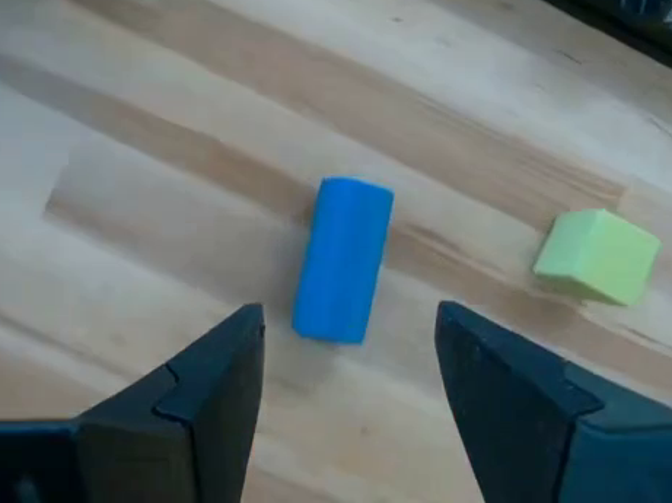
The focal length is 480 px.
From the camera's viewpoint, would 'go right of the lime green block at x=595, y=261' be a good hint for finding the blue cylinder at x=336, y=292?
A. yes
B. no
-> B. no
Is it wrong to say that the lime green block at x=595, y=261 sits left of the blue cylinder at x=336, y=292 from the camera's point of view?
A. no
B. yes
-> B. yes
